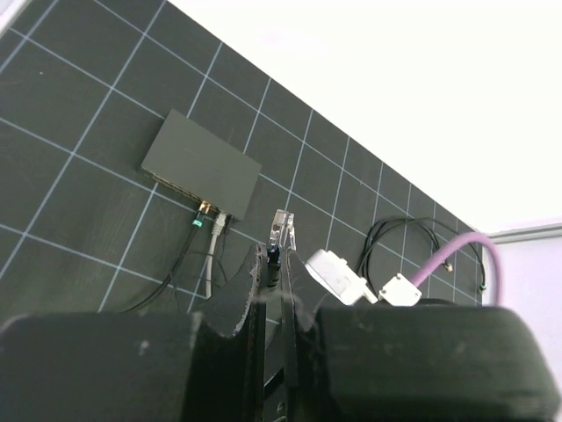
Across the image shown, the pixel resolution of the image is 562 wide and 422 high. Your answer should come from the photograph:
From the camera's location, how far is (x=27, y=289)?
0.362 m

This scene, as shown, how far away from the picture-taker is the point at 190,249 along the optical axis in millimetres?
477

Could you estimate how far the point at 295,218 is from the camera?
597mm

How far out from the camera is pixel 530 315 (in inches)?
33.84

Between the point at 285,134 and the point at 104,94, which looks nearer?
the point at 104,94

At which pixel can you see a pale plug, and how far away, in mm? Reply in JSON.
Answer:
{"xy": [220, 224], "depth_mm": 493}

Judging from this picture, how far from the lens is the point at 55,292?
37.7cm

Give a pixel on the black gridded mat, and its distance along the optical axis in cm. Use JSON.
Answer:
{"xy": [80, 115], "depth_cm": 42.8}

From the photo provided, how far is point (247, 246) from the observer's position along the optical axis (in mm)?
529

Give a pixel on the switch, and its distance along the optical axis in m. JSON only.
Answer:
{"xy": [200, 166], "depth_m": 0.484}

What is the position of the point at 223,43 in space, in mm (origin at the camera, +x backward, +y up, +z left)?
(-586, 289, 100)

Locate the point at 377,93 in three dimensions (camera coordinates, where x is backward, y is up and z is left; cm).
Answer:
(-62.4, 21.6, -17.3)

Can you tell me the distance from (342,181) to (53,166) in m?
0.483

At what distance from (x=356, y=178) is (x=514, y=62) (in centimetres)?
31.9

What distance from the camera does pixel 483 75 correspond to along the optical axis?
543 mm

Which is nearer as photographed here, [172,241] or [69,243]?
[69,243]

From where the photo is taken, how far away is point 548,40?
0.473 m

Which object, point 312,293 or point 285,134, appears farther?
point 285,134

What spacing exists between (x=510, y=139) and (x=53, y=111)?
75.0 centimetres

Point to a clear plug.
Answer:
(281,230)

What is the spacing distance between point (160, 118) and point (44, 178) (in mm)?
169
